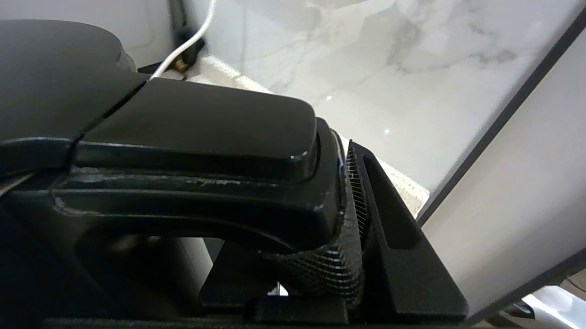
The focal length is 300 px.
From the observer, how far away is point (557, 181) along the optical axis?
304 mm

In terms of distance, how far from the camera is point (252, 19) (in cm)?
48.6

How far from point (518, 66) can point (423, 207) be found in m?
0.21

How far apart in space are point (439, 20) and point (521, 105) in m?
0.12

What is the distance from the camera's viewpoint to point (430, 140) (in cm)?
37.7

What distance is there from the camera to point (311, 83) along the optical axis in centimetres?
46.8

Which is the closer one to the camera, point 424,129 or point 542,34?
point 542,34

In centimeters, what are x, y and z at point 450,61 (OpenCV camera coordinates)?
(16.9, -11.9, 31.9)

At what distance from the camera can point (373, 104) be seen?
0.41m

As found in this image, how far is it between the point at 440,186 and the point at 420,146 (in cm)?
6.1

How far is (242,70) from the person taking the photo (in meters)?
0.56

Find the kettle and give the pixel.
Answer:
[182, 151]

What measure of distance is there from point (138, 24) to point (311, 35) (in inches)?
12.31

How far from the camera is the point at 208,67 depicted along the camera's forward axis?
0.60m

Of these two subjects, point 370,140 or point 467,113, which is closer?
point 467,113

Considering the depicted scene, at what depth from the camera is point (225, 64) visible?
0.58m

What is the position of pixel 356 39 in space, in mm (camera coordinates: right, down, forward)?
(80, -170, 383)

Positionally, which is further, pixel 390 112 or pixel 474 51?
pixel 390 112
